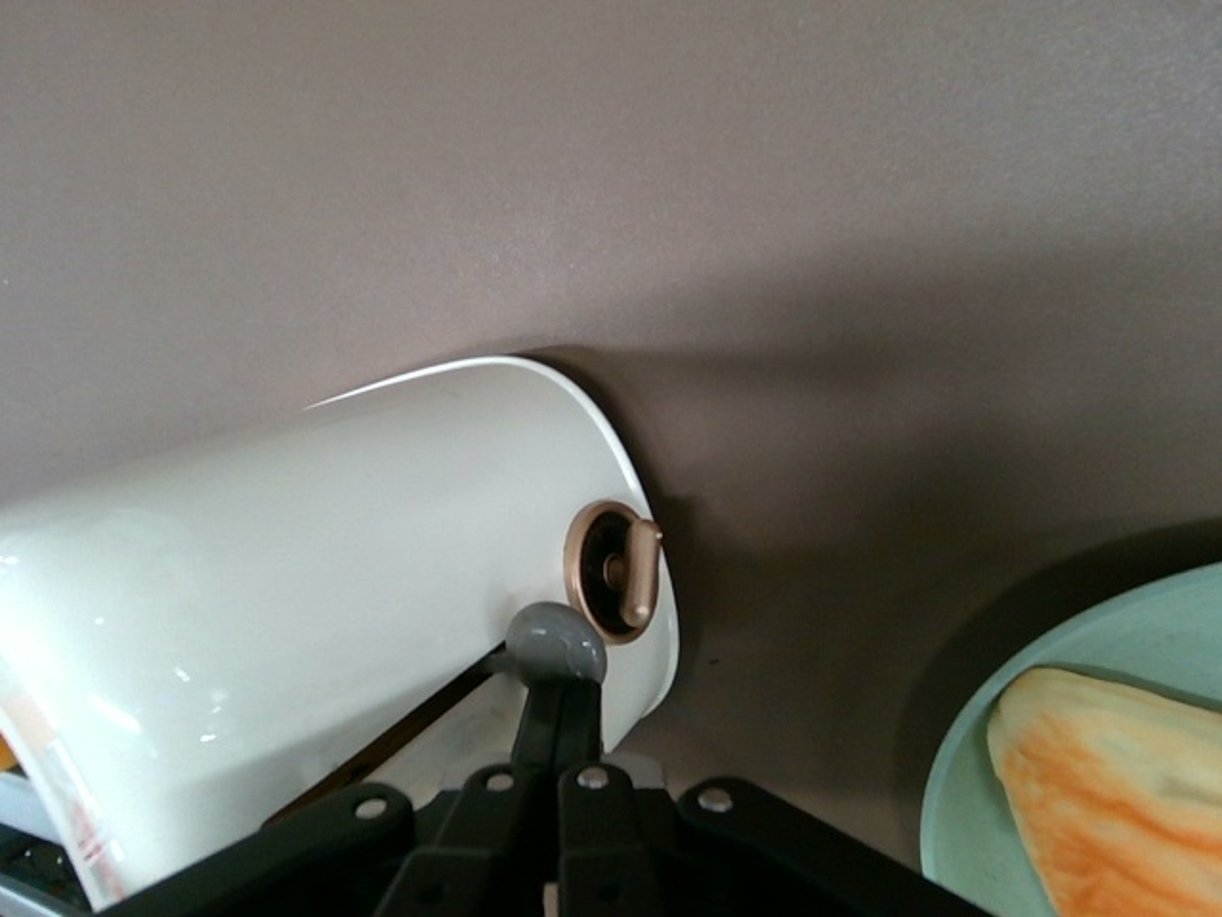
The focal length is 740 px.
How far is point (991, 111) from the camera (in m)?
0.163
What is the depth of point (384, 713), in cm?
13.9
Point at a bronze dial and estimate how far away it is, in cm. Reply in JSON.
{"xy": [615, 570], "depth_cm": 20.0}
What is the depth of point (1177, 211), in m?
0.152
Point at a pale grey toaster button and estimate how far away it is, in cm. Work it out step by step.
Position in the image: (558, 644)
Edge pixels: (506, 642), (602, 642)
Size in the image = 602 − 506 = 96 px
Actual size ≈ 2.1 cm
Depth = focal length × actual size / size in the image = 740 × 2.1 / 96 = 16.2 cm
